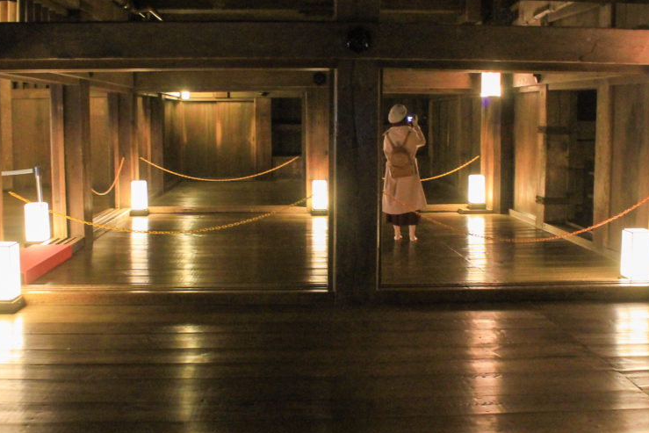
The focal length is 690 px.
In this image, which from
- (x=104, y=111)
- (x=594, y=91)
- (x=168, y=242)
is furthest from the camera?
(x=104, y=111)

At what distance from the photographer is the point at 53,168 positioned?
8212mm

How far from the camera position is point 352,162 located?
608cm

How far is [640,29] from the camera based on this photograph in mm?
6272

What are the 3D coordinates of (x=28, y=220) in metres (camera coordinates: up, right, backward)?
(-0.05, -3.46, -8.03)

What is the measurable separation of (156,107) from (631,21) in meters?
9.00

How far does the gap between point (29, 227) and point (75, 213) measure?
561 mm

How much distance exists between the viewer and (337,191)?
6.12m

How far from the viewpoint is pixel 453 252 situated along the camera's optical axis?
8193 mm

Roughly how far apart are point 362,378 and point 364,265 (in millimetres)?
1861

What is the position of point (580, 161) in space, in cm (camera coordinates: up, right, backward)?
(82, 380, -1035)

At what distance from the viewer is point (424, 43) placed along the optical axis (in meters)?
6.00

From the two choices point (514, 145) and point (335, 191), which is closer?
point (335, 191)

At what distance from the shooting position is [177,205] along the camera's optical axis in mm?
12360

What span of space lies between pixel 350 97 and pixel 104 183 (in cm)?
1021

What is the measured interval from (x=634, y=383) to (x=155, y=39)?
14.6 ft

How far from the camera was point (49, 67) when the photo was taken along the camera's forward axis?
5.97m

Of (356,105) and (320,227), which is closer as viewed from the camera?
(356,105)

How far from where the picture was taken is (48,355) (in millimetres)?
4850

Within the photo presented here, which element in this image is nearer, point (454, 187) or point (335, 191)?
point (335, 191)

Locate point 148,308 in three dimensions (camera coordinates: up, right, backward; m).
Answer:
(-0.81, -1.54, -6.08)

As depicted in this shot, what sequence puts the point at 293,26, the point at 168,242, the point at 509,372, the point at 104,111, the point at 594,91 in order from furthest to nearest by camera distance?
1. the point at 104,111
2. the point at 594,91
3. the point at 168,242
4. the point at 293,26
5. the point at 509,372

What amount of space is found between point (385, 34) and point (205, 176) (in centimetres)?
1187
